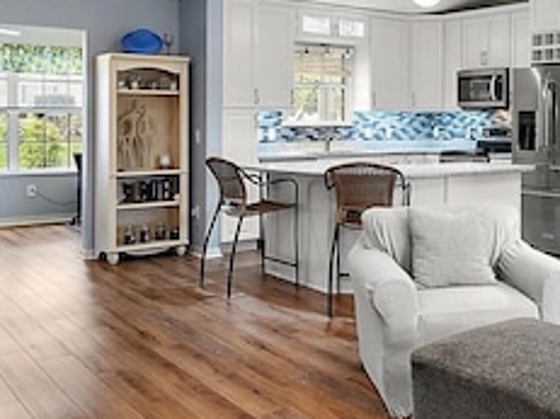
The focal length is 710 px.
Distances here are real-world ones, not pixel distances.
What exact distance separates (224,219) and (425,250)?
3.59 m

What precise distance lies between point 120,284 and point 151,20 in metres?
2.52

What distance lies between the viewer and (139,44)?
21.2 feet

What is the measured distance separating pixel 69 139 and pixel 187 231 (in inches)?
129

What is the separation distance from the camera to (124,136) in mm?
6683

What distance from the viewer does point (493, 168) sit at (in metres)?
5.11

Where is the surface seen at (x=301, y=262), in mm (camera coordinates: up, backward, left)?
(-374, -5356, -199)

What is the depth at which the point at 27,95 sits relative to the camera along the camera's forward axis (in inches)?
364

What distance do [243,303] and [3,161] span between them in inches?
204

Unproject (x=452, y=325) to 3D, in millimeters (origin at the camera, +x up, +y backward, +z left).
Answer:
(-475, -2884, -712)

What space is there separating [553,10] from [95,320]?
4.26 meters

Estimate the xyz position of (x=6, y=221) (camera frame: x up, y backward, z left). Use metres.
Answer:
(-0.07, -9.07, 2.95)

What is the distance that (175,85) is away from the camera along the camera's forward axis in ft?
21.9

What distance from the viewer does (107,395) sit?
350 cm

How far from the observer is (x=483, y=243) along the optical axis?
3267 millimetres

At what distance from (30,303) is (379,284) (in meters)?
3.08

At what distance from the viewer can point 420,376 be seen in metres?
2.23

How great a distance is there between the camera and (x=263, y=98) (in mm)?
6717
